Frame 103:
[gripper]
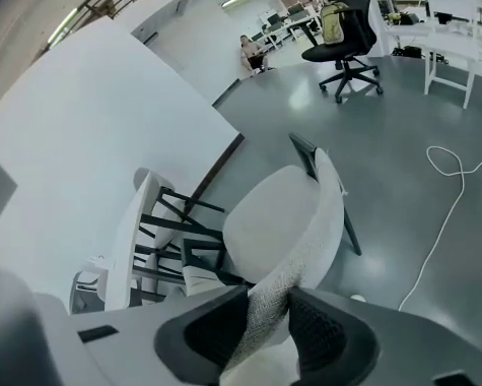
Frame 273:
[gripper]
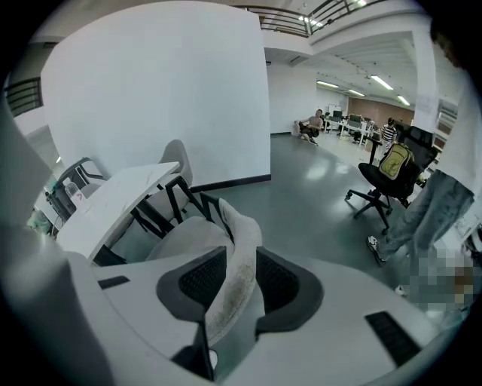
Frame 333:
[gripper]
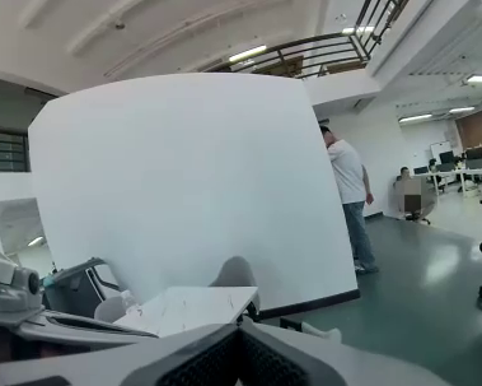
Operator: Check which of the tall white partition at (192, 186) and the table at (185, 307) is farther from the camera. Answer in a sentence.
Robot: The tall white partition is the farther one.
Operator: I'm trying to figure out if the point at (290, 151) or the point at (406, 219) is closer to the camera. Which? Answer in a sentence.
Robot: The point at (290, 151) is in front.
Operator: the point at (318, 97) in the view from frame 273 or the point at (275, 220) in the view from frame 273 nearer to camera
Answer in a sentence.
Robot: The nearer one is the point at (275, 220) in the view from frame 273.
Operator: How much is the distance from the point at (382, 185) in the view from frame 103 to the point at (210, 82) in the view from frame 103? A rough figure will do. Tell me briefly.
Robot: About 450 cm, straight-line.
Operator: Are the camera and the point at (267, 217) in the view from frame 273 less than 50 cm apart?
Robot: nope
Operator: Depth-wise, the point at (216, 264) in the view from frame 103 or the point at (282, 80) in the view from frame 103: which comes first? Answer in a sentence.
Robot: The point at (216, 264) in the view from frame 103 is closer.
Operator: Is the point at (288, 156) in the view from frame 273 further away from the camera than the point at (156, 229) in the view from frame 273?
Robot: yep
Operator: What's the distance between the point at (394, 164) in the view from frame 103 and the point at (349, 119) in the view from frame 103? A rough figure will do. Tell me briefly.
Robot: Approximately 57 cm.
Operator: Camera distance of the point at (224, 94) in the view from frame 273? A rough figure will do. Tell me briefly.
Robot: 92 cm from the camera.
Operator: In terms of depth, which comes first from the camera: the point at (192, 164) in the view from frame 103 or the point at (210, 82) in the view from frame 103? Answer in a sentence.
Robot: The point at (192, 164) in the view from frame 103 is in front.
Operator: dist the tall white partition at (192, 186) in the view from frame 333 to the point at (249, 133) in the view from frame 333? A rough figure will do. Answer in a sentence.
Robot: The distance is about 69 cm.
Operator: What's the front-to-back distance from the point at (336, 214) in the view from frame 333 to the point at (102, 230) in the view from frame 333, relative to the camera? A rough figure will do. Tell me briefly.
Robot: 38 cm.
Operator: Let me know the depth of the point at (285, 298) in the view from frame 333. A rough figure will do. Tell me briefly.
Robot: About 157 cm from the camera.
